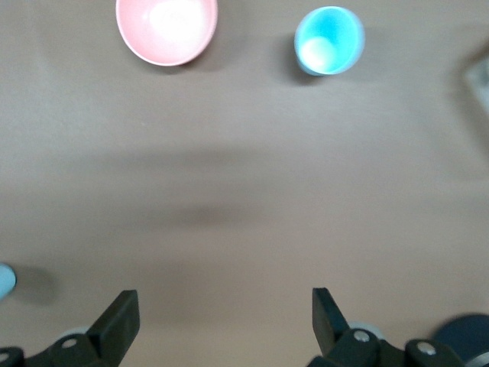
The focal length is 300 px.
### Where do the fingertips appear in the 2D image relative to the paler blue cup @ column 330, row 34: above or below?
below

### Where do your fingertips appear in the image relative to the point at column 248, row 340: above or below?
above

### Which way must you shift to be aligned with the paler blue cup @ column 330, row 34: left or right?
right

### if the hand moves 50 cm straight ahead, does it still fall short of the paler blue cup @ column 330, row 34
no

